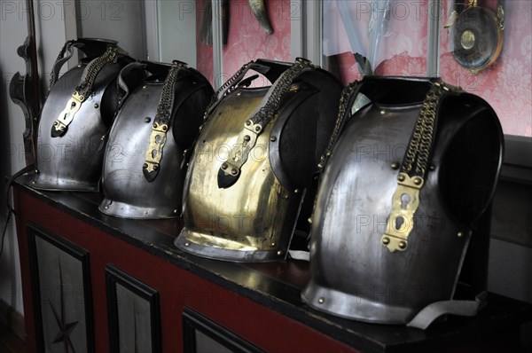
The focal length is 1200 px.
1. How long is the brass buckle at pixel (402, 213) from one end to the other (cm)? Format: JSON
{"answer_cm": 12}
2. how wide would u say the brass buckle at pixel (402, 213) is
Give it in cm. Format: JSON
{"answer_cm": 4}
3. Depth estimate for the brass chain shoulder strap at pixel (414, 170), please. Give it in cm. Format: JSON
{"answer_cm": 189}
